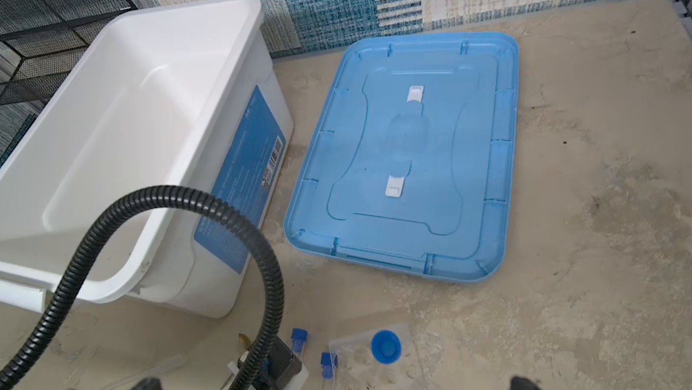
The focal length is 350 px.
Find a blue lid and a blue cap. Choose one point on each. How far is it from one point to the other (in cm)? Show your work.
Blue lid: at (401, 197), depth ~ 41.1 cm
Blue cap: at (387, 349), depth ~ 34.0 cm
Offset across the image ~ 14.0 cm
Depth offset = 41.1 - 34.0 = 7.1 cm
Total distance = sqrt(offset across the image**2 + depth offset**2) = sqrt(14.0**2 + 7.1**2) = 15.7 cm
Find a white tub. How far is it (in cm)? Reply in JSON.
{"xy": [137, 123], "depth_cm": 48.4}
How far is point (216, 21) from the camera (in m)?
0.42
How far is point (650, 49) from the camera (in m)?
0.42
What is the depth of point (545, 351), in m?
0.31
